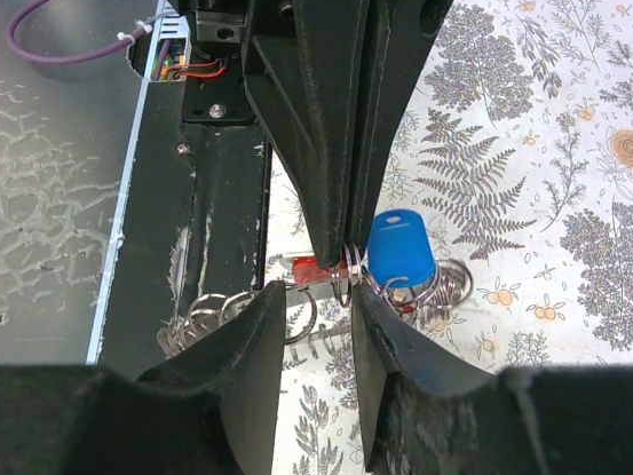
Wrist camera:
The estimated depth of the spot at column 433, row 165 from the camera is 41 centimetres.
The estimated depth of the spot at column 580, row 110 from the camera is 43 centimetres.
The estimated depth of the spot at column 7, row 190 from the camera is 41 centimetres.
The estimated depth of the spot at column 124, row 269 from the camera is 37 centimetres.
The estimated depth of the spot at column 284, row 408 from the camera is 33 centimetres.
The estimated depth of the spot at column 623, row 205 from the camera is 39 centimetres.
